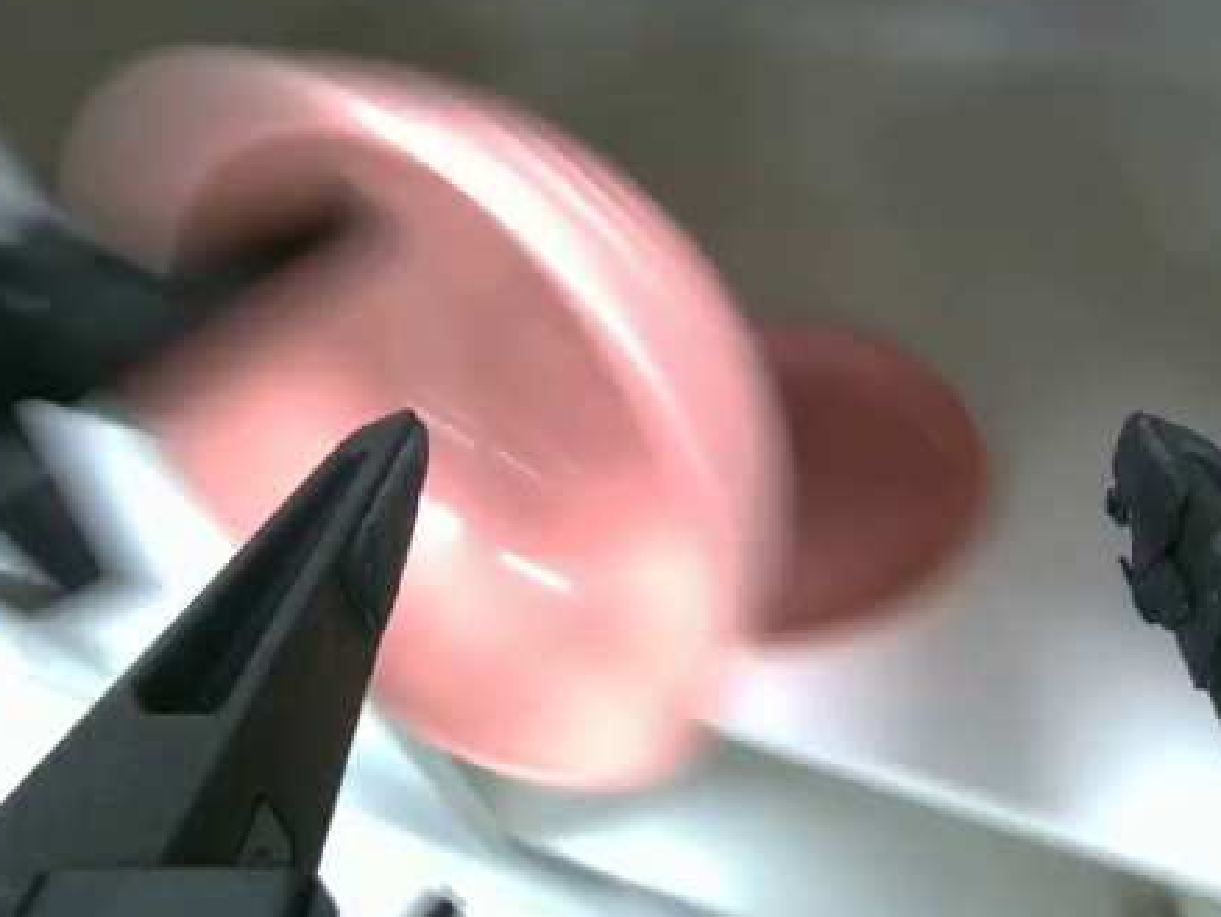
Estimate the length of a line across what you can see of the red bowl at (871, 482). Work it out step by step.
Actual size ≈ 7.7 cm
Opposite edges: (797, 483), (989, 481)
Size in the image = √((989 - 797)² + (483 - 481)²) = 192 px
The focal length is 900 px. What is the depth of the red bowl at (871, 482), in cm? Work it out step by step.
Distance from the camera = focal length × actual size / size in the image = 900 × 7.7 / 192 = 36.1 cm
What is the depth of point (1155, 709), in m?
0.299
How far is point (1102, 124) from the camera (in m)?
0.484
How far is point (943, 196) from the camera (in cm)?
46.5
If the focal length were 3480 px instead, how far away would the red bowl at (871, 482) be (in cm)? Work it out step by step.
Distance from the camera = focal length × actual size / size in the image = 3480 × 7.7 / 192 = 139.6 cm
